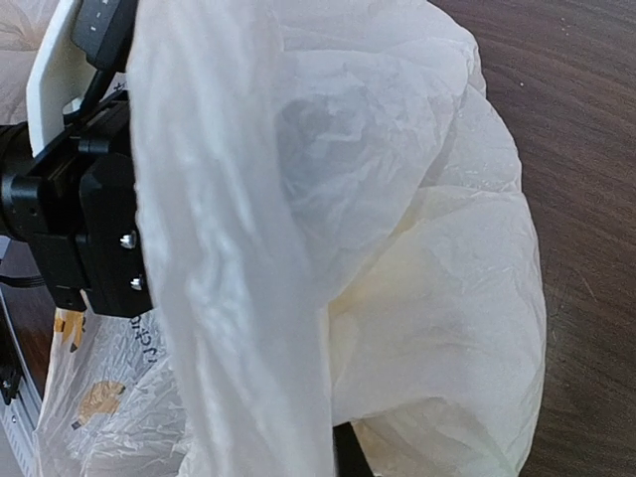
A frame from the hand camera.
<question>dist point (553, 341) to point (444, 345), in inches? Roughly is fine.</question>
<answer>That's roughly 3 inches.</answer>
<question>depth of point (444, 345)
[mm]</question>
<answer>I'd say 119 millimetres.</answer>
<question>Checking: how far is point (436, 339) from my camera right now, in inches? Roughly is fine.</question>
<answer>That's 5 inches.</answer>
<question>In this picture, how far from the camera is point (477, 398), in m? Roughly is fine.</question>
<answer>Close to 0.11 metres.</answer>
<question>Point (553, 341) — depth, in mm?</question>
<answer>Somewhere near 142 millimetres.</answer>
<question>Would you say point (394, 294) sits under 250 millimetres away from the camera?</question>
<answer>yes</answer>
